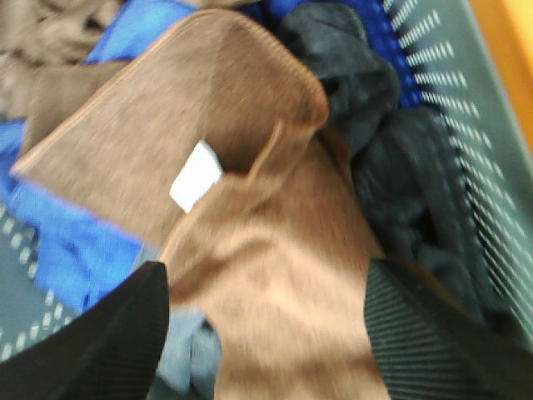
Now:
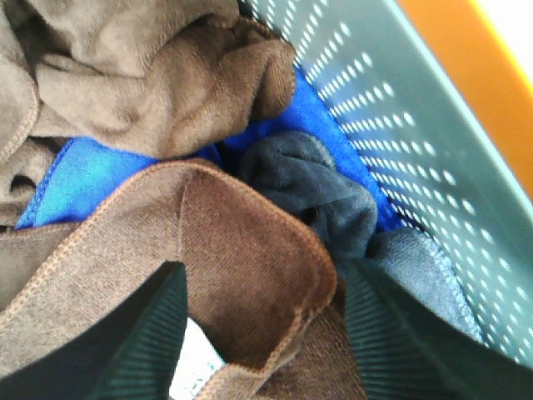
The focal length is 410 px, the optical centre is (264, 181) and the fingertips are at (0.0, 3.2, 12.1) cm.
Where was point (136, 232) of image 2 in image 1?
[175, 74]
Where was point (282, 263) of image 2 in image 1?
[288, 112]
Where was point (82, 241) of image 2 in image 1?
[131, 76]
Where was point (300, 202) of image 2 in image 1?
[326, 69]
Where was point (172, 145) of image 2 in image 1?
out of view
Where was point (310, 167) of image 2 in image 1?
[340, 36]
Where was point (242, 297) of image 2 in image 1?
[251, 137]
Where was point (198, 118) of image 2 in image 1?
out of view
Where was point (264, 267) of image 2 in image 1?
[273, 113]
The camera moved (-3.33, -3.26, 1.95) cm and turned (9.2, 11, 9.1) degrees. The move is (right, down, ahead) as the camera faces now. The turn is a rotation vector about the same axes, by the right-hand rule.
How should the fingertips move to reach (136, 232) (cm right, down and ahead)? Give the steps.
Match in image 1: (175, 74)
Lens distortion: small
Without the rotation = (175, 74) rotated by (-9.2, -11, -9.1) degrees = (80, 160)
Disparity in y = 160 − 232 = -72 px
Pixels from centre = 160 − 181 = -21 px
Depth = (focal length × move down − pixels from centre × move ahead) ÷ disparity = (410 × (-3.26) − (-21) × 1.95) ÷ (-72) = (-1336.6 − (-40.95)) ÷ (-72) = -1295.65 ÷ (-72) = 18.0 cm
Right of the camera = (x − centre x) × depth ÷ focal length = (136 − 264) × 18.0 ÷ 410 = -5.6 cm
Down from the camera = (y − centre y) × depth ÷ focal length = (232 − 181) × 18.0 ÷ 410 = 2.2 cm
From the fingertips = (right, down, depth) − fingertips = (-5.6, 2.2, 18.0) − (0.0, 3.2, 12.1) = (-5.6, -1.0, 5.9) cm
Between the fingers? no
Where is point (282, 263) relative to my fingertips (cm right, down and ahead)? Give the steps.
Match in image 1: (288, 112)
Lens distortion: small
Without the rotation = (288, 112) rotated by (-9.2, -11, -9.1) degrees = (203, 181)
Disparity in y = 181 − 263 = -82 px
Pixels from centre = 181 − 181 = 0 px
Depth = (focal length × move down − pixels from centre × move ahead) ÷ disparity = (410 × (-3.26) − 0 × 1.95) ÷ (-82) = (-1336.6 − 0) ÷ (-82) = -1336.6 ÷ (-82) = 16.3 cm
Right of the camera = (x − centre x) × depth ÷ focal length = (282 − 264) × 16.3 ÷ 410 = 0.7 cm
Down from the camera = (y − centre y) × depth ÷ focal length = (263 − 181) × 16.3 ÷ 410 = 3.3 cm
From the fingertips = (right, down, depth) − fingertips = (0.7, 3.3, 16.3) − (0.0, 3.2, 12.1) = (0.7, 0.1, 4.2) cm
Between the fingers? no
